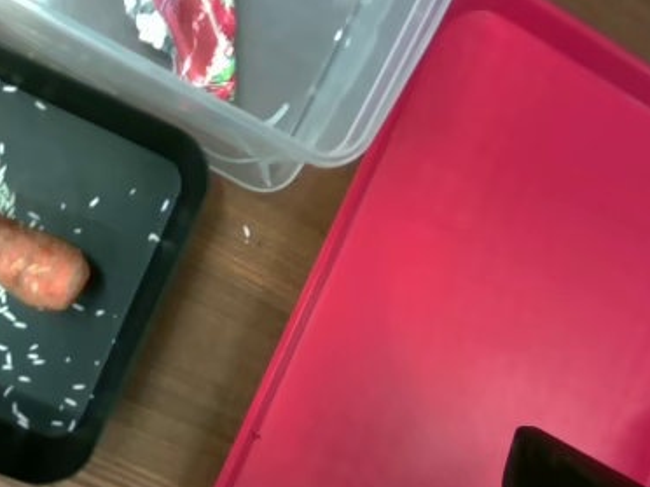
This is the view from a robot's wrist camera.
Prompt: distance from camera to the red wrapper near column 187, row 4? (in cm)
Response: 29

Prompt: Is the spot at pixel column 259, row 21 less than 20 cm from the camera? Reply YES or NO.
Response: NO

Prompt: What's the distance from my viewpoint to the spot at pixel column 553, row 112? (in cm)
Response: 38

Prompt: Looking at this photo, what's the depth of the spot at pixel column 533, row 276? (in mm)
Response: 380

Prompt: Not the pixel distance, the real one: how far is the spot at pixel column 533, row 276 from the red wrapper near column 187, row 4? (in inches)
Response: 10

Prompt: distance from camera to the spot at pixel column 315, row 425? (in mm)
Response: 335

